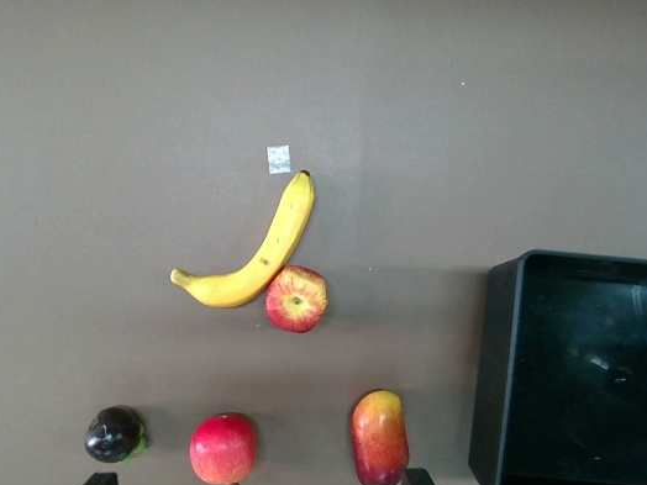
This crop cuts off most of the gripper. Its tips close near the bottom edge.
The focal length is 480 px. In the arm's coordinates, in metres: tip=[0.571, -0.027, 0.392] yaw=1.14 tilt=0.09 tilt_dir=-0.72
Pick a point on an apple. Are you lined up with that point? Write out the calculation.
Apple: pixel (295, 298)
Spot straight below the gripper: (292, 302)
Offset right in the picture ~ 0.003 m
Offset up in the picture ~ 0.005 m
Picture right, in the arm's axes = (cos(yaw), sin(yaw)) = (cos(1.14), sin(1.14)) = (0.418, 0.909)
Picture up, in the arm's axes = (-sin(yaw), cos(yaw)) = (-0.909, 0.418)
Move = offset right * picture right + offset up * picture up = 0.003 * (0.418, 0.909) + 0.005 * (-0.909, 0.418) = (-0.003, 0.005) m
New position = tip + move = (0.571, -0.027) + (-0.003, 0.005) = (0.568, -0.022) m
Distance to move = sqrt((-0.003)**2 + 0.005**2) = 0.006 m
Lined up (within 0.02 m)? 0.006 < 0.02, so yes
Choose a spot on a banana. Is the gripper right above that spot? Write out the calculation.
Banana: pixel (257, 261)
Spot straight below the gripper: (292, 302)
Offset right in the picture ~ -0.038 m
Offset up in the picture ~ 0.041 m
Picture right, in the arm's axes = (cos(yaw), sin(yaw)) = (cos(1.14), sin(1.14)) = (0.418, 0.909)
Picture up, in the arm's axes = (-sin(yaw), cos(yaw)) = (-0.909, 0.418)
Move = offset right * picture right + offset up * picture up = -0.038 * (0.418, 0.909) + 0.041 * (-0.909, 0.418) = (-0.053, -0.017) m
New position = tip + move = (0.571, -0.027) + (-0.053, -0.017) = (0.518, -0.044) m
Distance to move = sqrt((-0.053)**2 + (-0.017)**2) = 0.056 m
Lined up (within 0.02 m)? 0.056 >= 0.02, so no
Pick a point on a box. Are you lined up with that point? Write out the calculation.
Box: pixel (488, 383)
Spot straight below the gripper: (292, 302)
Offset right in the picture ~ 0.209 m
Offset up in the picture ~ -0.093 m
Picture right, in the arm's axes = (cos(yaw), sin(yaw)) = (cos(1.14), sin(1.14)) = (0.418, 0.909)
Picture up, in the arm's axes = (-sin(yaw), cos(yaw)) = (-0.909, 0.418)
Move = offset right * picture right + offset up * picture up = 0.209 * (0.418, 0.909) + (-0.093) * (-0.909, 0.418) = (0.172, 0.151) m
New position = tip + move = (0.571, -0.027) + (0.172, 0.151) = (0.743, 0.124) m
Distance to move = sqrt(0.172**2 + 0.151**2) = 0.229 m
Lined up (within 0.02 m)? 0.229 >= 0.02, so no
